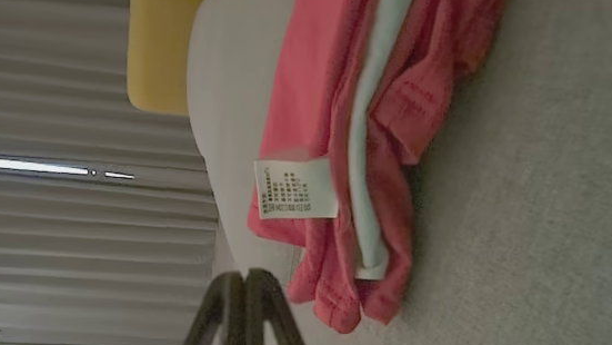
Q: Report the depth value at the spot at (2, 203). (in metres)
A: Roughly 3.523 m.
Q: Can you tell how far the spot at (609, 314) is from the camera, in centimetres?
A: Roughly 14.3 cm.
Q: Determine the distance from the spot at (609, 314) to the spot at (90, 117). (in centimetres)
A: Roughly 373.5 cm.
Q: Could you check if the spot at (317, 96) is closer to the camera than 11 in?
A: Yes.
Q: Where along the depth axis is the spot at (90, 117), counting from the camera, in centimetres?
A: Roughly 354.0 cm.
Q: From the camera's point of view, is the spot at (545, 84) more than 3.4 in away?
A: Yes.
